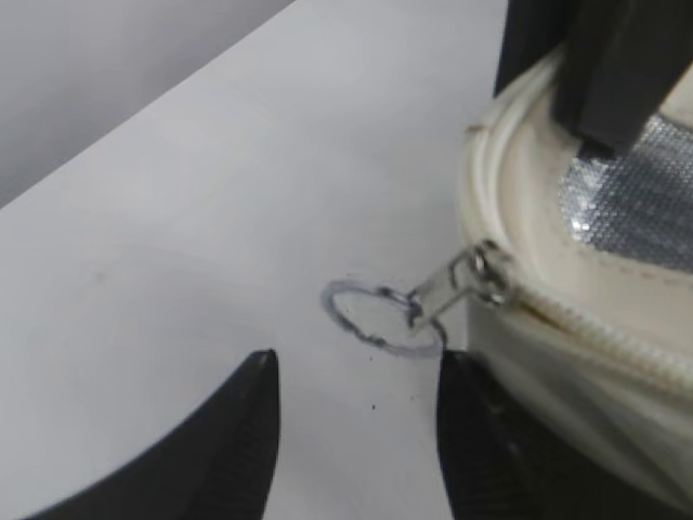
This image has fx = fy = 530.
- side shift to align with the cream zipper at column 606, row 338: 32 mm right
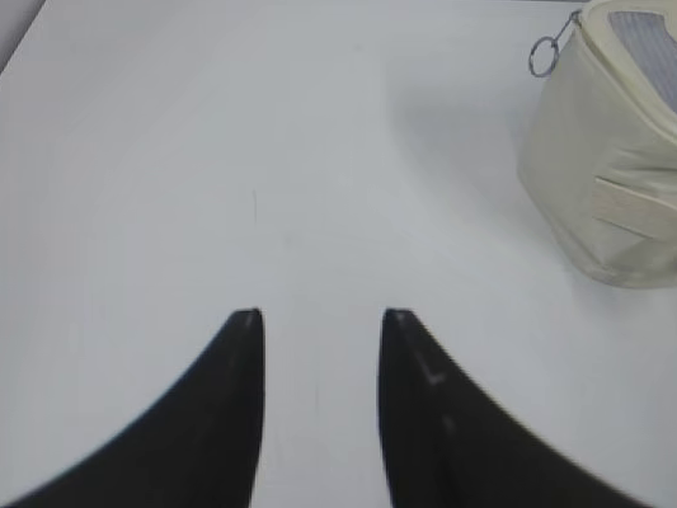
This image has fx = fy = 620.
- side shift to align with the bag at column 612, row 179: 179 mm right
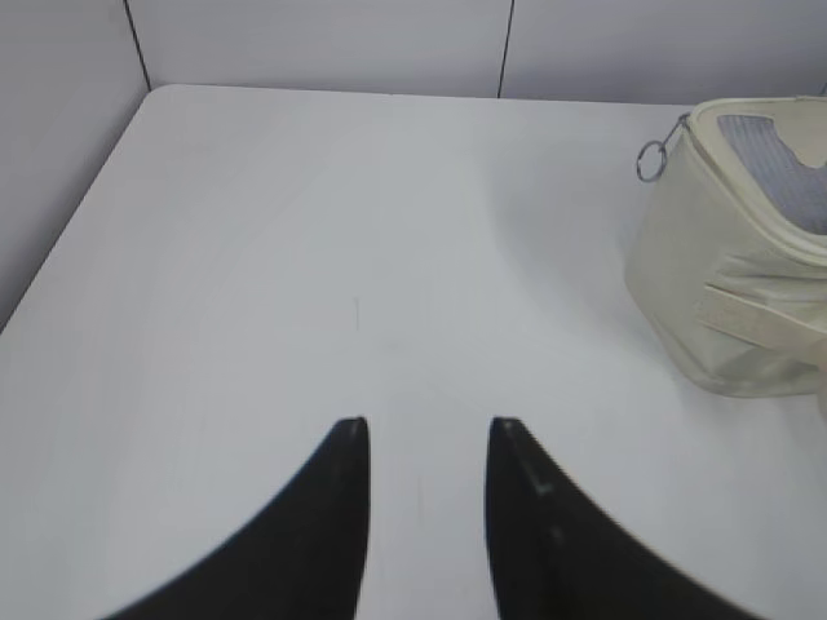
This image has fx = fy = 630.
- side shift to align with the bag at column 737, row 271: 180 mm right
